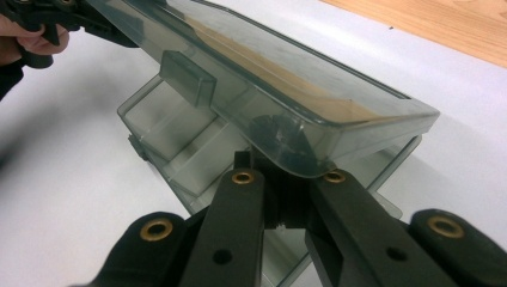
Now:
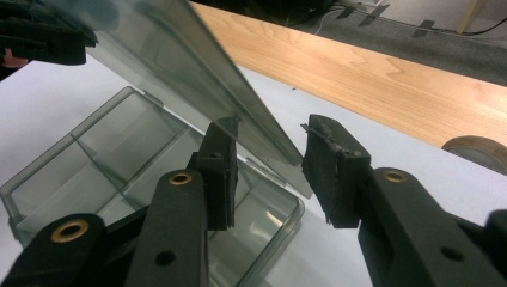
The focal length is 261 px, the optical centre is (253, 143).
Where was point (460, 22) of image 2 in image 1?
out of view
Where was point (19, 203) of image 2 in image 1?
[133, 125]
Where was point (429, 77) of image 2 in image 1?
out of view
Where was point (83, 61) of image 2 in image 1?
moved
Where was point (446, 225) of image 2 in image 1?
on the gripper
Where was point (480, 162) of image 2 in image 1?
out of view
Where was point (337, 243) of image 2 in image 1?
[443, 177]
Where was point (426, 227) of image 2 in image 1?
on the gripper
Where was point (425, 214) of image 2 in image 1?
on the gripper
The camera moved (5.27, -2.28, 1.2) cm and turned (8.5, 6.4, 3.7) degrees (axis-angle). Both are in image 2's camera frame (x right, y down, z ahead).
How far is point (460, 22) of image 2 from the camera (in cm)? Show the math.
In image 1: out of view, so can't triangulate
Depth ≈ 116.7 cm
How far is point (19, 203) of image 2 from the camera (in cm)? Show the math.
In image 1: (133, 125)
Lens distortion: small
With the camera's turn undone = (133, 125) rotated by (-8.5, -6.4, -3.7) degrees = (95, 173)
Disparity in x = 95 - 19 = 76 px
Pixels from centre = 95 - 253 = -158 px
Depth = (focal length · move right - pixels from centre · move ahead) / disparity = (261 · 5.27 - (-158) · 1.2) / 76 = (1375.47 - (-189.6)) / 76 = 1565.07 / 76 = 20.6 cm
